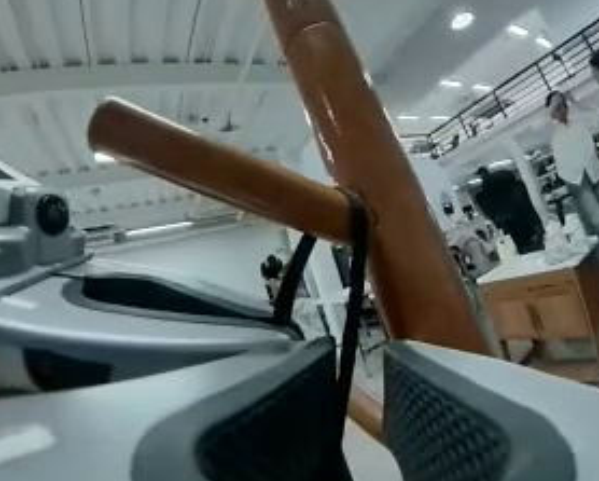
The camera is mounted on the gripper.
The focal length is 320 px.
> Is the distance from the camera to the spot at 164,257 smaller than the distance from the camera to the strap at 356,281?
no
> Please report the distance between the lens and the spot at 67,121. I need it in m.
2.53 metres
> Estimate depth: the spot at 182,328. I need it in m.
0.10 metres
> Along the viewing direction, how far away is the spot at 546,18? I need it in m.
4.10 metres
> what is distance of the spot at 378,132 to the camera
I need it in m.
0.11 metres
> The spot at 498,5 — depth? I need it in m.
4.14 metres
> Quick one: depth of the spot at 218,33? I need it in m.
2.00 metres
